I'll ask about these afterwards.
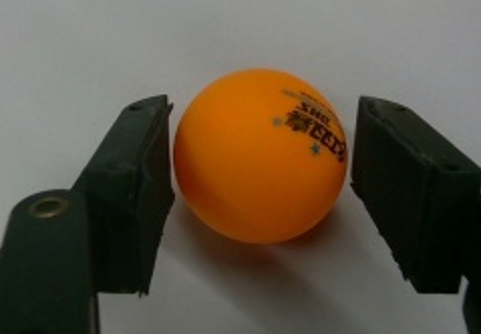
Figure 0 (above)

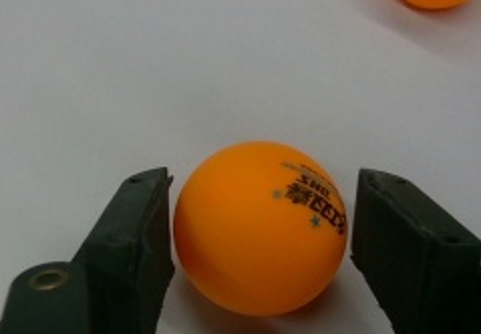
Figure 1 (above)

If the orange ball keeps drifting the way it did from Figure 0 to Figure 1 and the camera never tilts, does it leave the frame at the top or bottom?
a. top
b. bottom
b
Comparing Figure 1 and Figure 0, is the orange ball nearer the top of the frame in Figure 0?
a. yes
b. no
a
